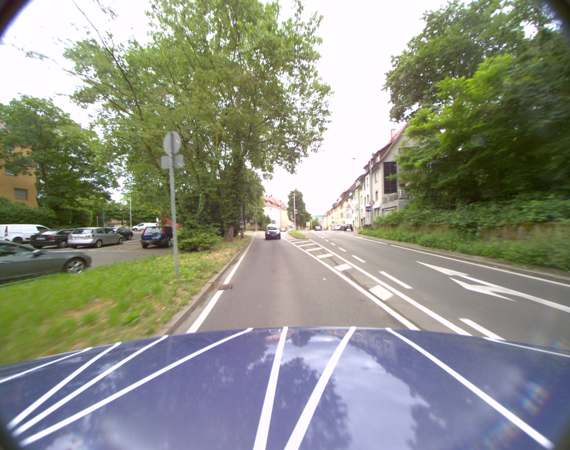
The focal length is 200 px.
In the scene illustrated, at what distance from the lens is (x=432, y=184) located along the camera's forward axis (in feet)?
53.0

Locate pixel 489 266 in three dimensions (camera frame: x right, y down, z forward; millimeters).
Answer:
(6621, 1268, 6509)

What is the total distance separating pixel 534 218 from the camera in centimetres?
682

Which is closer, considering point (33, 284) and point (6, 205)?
point (33, 284)

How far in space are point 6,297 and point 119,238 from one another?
51.0ft

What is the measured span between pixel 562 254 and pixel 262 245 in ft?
46.2

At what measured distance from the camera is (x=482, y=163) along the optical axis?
10.3m

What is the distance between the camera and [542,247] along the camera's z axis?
18.7 feet

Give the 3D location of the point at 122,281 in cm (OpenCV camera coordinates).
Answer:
(-425, 141, 519)

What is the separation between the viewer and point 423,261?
25.8 ft

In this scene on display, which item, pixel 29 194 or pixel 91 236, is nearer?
pixel 91 236

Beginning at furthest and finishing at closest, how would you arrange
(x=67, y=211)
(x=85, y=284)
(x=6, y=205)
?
(x=67, y=211) > (x=6, y=205) > (x=85, y=284)

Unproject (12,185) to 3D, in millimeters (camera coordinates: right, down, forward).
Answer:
(-32834, -5021, 23984)

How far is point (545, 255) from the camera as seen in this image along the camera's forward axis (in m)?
5.50

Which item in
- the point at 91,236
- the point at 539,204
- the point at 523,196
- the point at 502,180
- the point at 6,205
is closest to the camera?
the point at 539,204

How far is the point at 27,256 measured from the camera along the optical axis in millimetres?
5782

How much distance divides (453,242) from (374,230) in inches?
455

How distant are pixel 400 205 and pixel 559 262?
18505mm

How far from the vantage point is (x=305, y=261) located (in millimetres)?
8828

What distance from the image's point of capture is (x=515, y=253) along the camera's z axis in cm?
636

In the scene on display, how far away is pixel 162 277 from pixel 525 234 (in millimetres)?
12136

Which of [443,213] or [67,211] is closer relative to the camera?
[443,213]

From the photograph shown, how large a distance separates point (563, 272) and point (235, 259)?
10.4m
